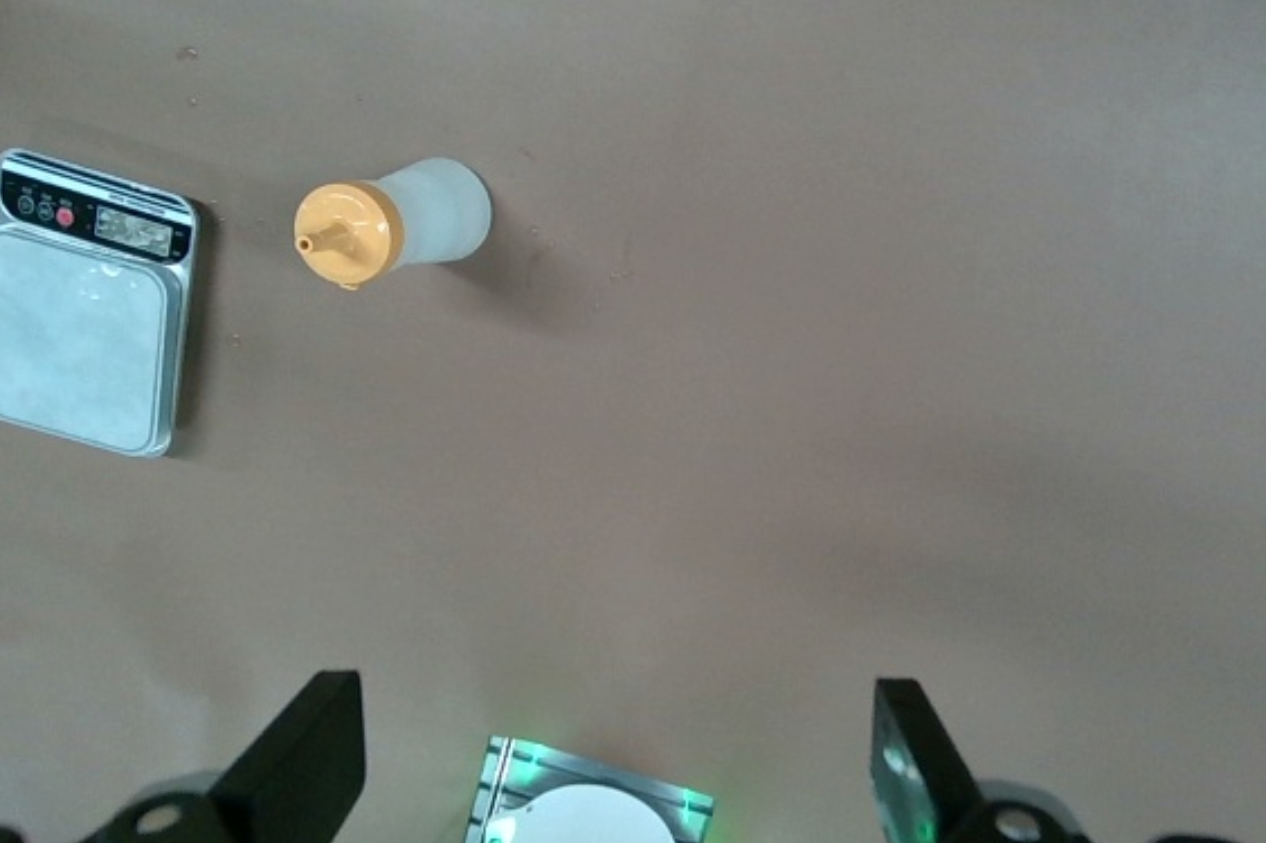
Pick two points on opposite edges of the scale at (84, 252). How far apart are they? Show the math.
Real size ≈ 19.6 cm
Opposite edges: (62, 435), (95, 171)
Size in pixels = sqrt((95 - 62)^2 + (435 - 171)^2) = 266 px
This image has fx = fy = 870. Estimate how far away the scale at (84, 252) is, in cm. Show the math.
Depth = focal length * real size / size in pixels = 870 * 19.6 / 266 = 64.1 cm
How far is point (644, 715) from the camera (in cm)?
71.0
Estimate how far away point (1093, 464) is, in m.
0.620
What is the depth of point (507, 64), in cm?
57.9
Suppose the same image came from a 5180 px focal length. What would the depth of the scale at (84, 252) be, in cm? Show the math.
Depth = focal length * real size / size in pixels = 5180 * 19.6 / 266 = 381.7 cm
